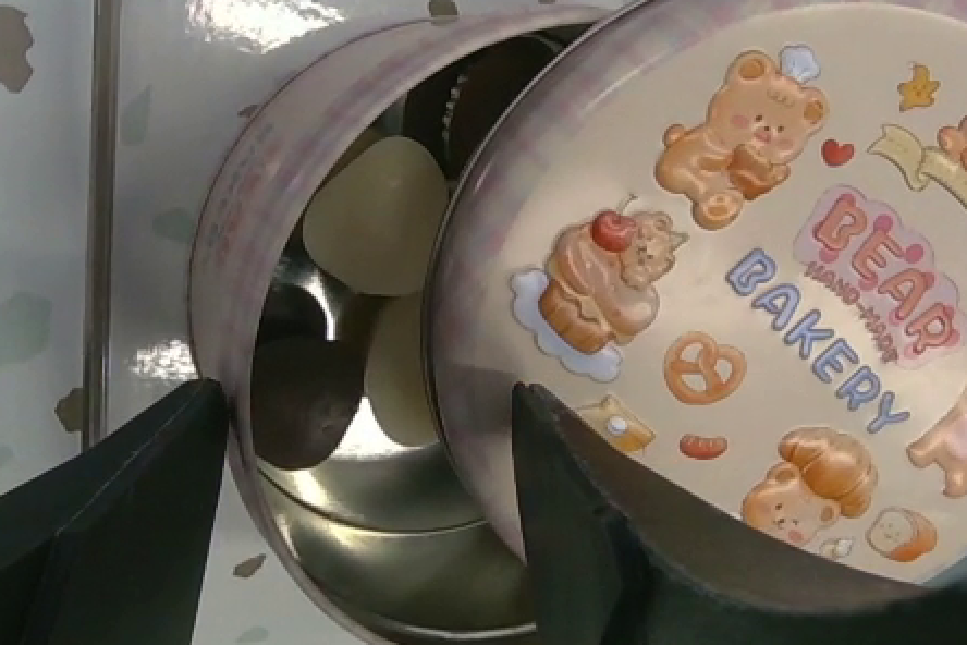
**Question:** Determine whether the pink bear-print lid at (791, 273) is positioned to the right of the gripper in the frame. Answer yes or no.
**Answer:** Yes

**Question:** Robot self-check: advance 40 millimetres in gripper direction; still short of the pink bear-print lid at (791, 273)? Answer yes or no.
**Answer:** No

